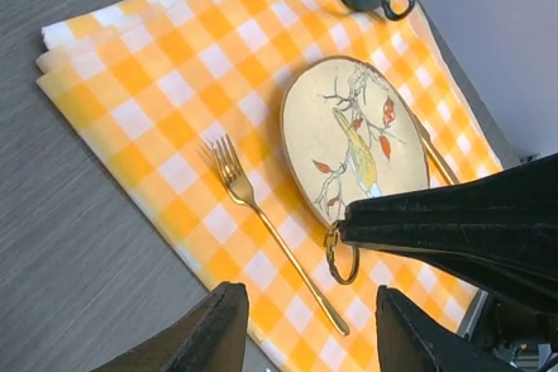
To reach the orange check cloth at column 194, row 61, does the bird plate at column 353, row 147 need to go left or right, judging by the image?
Answer:
left
Vertical direction only, in the image: which way is the bird plate at column 353, row 147 from the orange check cloth at column 194, row 61, up or down?
Answer:
down
